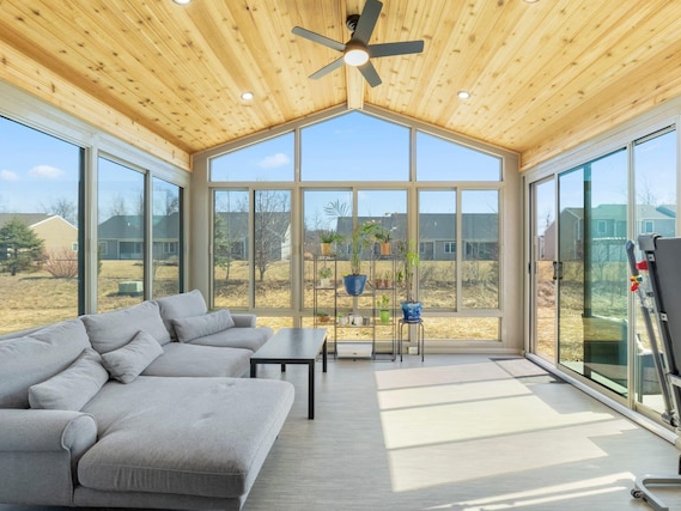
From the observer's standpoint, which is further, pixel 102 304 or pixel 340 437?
pixel 102 304

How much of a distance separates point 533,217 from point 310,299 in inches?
128

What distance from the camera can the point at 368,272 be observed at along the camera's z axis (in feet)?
19.8

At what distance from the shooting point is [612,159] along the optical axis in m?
3.88

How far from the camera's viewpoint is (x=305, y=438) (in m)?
3.09

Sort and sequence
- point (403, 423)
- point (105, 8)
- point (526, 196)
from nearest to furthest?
point (105, 8) → point (403, 423) → point (526, 196)

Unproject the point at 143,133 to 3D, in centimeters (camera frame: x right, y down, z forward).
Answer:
(-216, -134, 474)

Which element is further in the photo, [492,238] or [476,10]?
[492,238]

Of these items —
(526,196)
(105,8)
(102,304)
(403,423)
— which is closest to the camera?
(105,8)

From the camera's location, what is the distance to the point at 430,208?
603cm

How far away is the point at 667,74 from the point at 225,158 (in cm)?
506

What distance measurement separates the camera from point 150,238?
16.2 ft

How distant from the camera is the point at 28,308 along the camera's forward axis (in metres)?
3.19

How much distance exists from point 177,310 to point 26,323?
148 centimetres

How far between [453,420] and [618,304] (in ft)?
5.96

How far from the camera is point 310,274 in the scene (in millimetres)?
6065

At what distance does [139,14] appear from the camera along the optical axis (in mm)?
2862

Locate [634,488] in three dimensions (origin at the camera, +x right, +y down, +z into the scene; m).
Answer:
(1.66, 1.32, 2.37)

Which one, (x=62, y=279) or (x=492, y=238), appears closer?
(x=62, y=279)

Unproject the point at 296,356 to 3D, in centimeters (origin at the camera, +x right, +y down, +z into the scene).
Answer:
(-37, 84, 358)

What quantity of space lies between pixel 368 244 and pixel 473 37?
10.1 feet

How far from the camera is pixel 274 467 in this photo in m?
2.68

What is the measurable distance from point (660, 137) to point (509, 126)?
1.93 m
